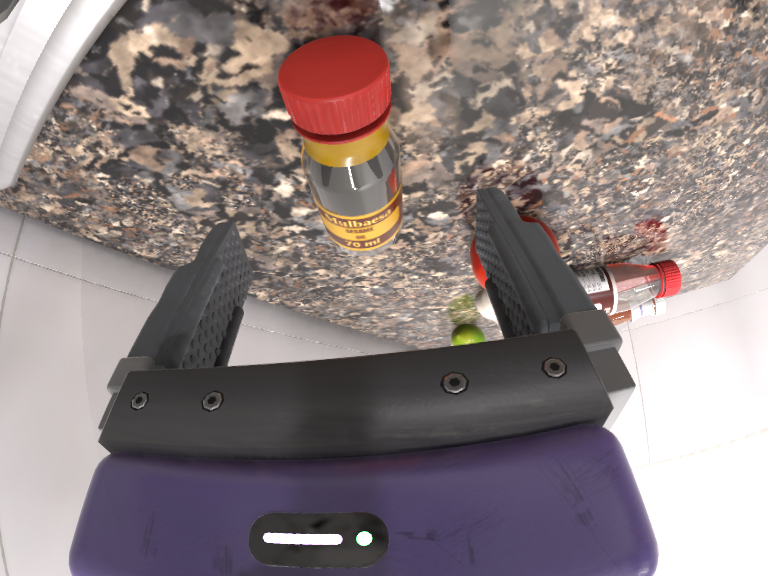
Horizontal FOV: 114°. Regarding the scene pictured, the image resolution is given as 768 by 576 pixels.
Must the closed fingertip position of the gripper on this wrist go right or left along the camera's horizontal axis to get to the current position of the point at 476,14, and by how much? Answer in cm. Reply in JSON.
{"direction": "right", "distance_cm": 4.4}

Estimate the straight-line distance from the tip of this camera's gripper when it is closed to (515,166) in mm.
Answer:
113

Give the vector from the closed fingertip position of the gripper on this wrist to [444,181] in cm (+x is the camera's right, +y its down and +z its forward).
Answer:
(4.6, -4.0, 6.5)

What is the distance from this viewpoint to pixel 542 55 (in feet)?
0.426

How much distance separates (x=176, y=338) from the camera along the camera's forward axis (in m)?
0.094

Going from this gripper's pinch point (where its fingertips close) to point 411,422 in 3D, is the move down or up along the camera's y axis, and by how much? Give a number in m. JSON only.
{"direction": "down", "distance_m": 0.043}

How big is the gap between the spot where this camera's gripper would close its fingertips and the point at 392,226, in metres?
0.040

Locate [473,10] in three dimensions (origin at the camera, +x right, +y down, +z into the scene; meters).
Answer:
(0.032, -0.099, 0.111)

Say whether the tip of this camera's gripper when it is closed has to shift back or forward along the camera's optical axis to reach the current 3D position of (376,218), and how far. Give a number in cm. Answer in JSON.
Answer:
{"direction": "forward", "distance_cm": 1.9}

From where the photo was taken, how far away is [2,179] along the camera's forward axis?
5.34 inches

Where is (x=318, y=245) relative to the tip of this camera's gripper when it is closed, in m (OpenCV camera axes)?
(-0.037, -0.009, 0.128)

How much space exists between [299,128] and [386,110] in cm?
3.1

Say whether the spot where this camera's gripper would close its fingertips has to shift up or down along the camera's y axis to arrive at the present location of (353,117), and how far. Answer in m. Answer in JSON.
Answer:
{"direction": "up", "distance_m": 0.032}

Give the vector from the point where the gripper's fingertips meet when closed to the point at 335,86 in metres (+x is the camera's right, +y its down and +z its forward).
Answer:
(-0.004, -0.039, -0.046)

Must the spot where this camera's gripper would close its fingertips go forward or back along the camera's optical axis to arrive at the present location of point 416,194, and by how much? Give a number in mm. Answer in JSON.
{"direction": "forward", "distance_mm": 76}

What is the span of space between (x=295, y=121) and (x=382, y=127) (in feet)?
0.106

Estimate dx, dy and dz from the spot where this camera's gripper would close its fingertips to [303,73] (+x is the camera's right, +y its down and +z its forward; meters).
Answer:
(-0.015, -0.047, -0.043)

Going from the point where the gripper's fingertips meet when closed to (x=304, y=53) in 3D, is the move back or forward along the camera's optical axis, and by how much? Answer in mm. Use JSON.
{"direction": "back", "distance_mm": 39}

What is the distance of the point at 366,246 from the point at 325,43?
4.01 inches

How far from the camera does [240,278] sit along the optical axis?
145 mm
